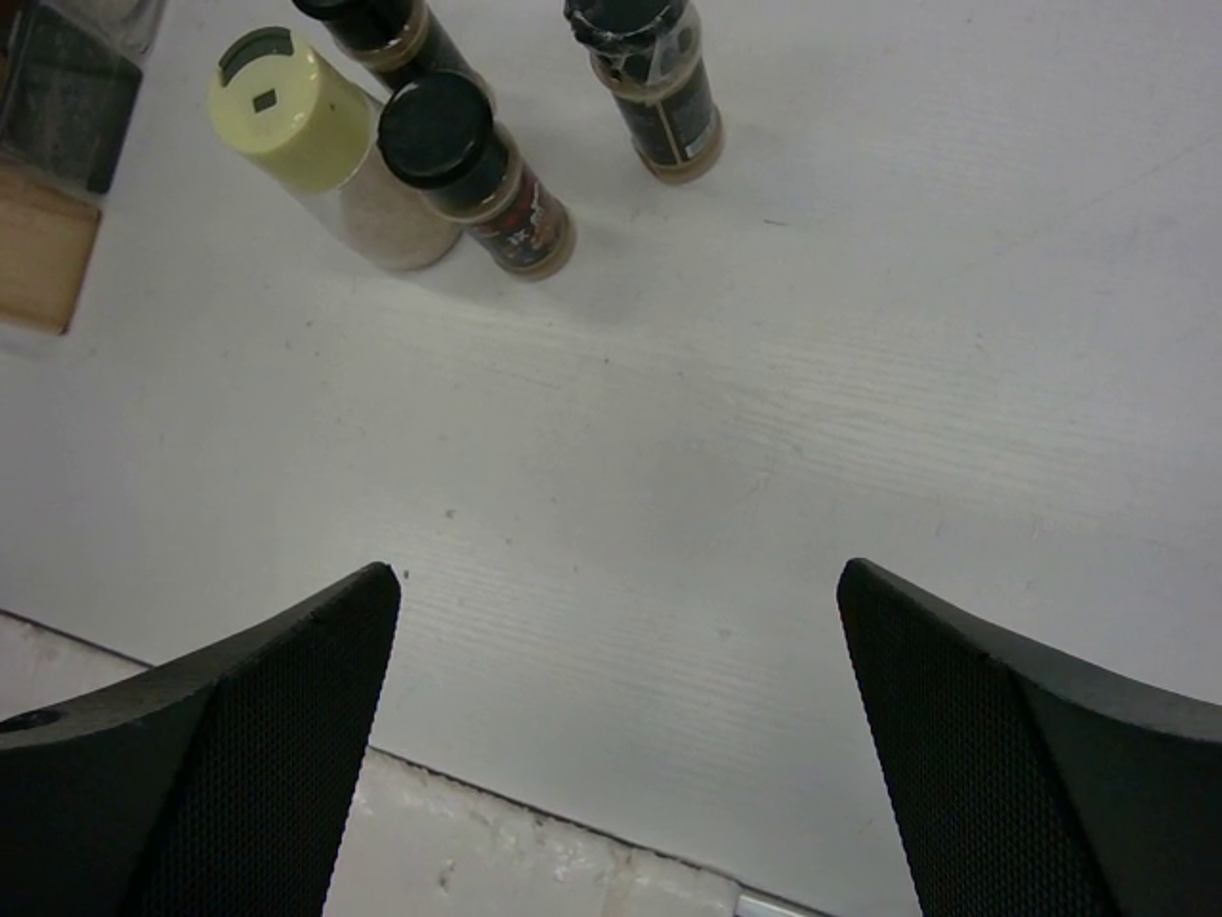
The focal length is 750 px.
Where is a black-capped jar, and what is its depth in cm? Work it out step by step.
Pixel: (443, 142)
Opposite edges: (445, 214), (515, 144)
Apparent size = sqrt((515 - 445)^2 + (214 - 144)^2) = 99 px
Actual size: about 3.5 cm
Distance from the camera = focal length * actual size / apparent size = 750 * 3.5 / 99 = 26.5 cm
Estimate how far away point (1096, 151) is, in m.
0.293
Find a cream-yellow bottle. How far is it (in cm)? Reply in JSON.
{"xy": [281, 106], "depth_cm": 25.6}
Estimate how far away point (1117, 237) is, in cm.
28.9
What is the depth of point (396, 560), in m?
0.350
